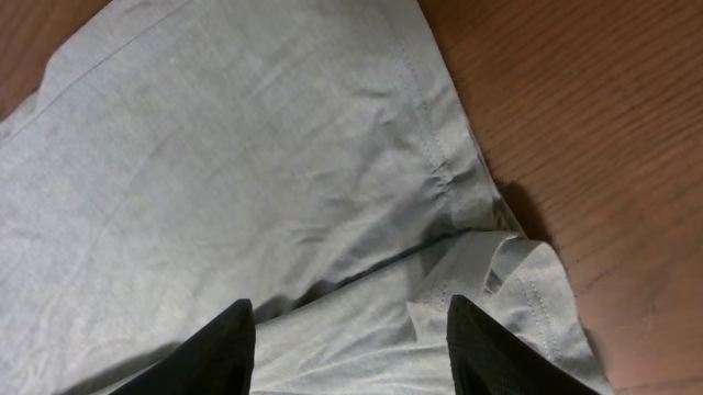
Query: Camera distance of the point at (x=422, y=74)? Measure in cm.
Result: 16.0
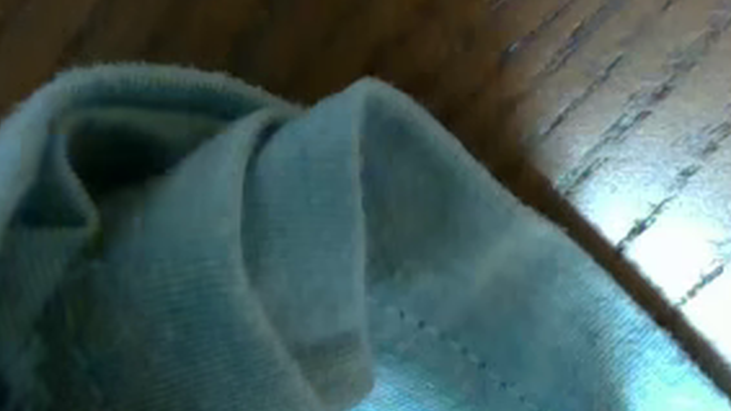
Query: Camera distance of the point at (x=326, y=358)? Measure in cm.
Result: 7.7
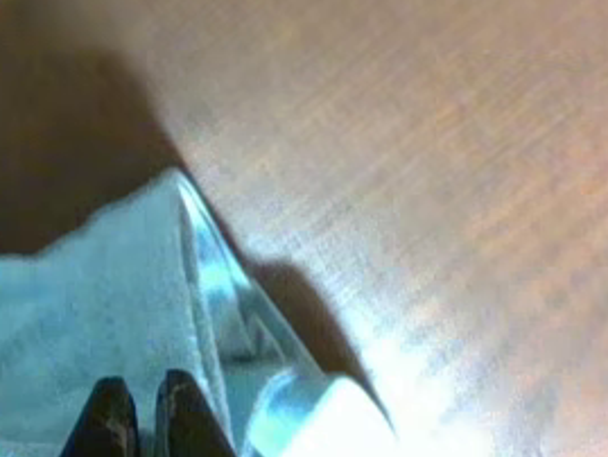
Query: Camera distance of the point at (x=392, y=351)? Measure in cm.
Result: 19.9
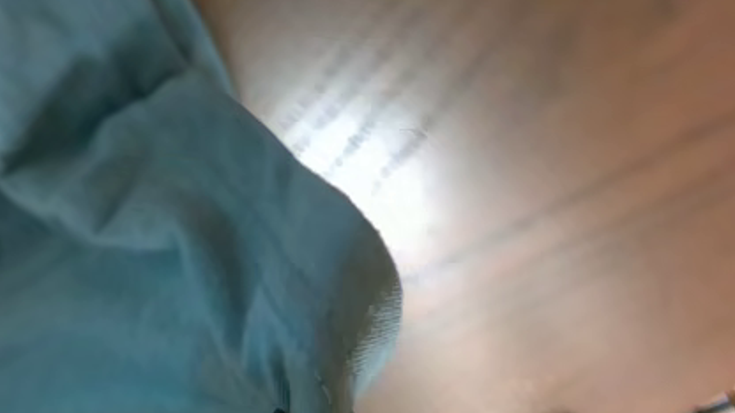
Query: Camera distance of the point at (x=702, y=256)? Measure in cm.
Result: 25.9
